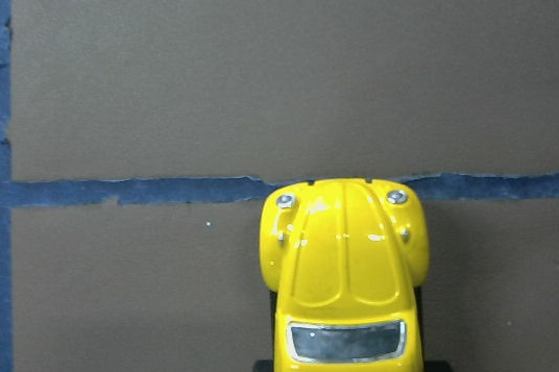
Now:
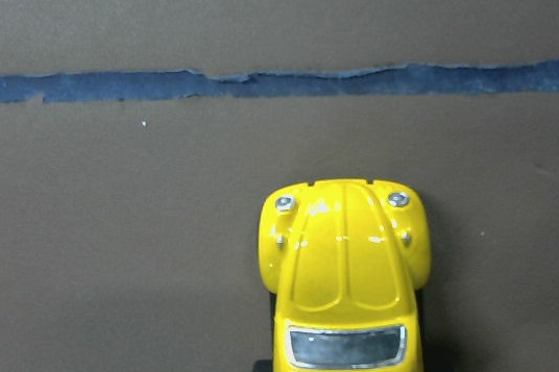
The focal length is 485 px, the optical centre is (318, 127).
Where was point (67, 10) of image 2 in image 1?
[140, 123]
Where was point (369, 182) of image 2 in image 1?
moved
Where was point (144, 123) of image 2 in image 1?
[208, 223]
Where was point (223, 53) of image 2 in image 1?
[279, 162]
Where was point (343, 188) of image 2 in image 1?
moved
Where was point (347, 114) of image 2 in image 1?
hidden
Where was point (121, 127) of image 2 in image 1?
[188, 226]
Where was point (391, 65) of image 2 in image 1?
[427, 174]
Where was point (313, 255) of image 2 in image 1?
moved
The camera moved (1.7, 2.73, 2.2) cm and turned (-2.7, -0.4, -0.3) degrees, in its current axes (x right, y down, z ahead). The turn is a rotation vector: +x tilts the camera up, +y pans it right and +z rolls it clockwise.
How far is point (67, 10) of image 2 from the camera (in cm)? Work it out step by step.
Same point in image 1: (140, 123)
Lens distortion: small
Corrected for the turn = (140, 123) rotated by (2.7, 0.4, 0.3) degrees = (144, 99)
Shift in y = 99 - 10 = 89 px
Pixels from centre = 99 - 127 = -28 px
Depth = (focal length * move down - pixels from centre * move ahead) / shift = (485 * 2.73 - (-28) * 2.2) / 89 = (1324.05 - (-61.6)) / 89 = 1385.65 / 89 = 15.6 cm
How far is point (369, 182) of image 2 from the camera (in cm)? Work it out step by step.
Same point in image 1: it moved, so can't triangulate
Depth by eye ≈ 13.5 cm
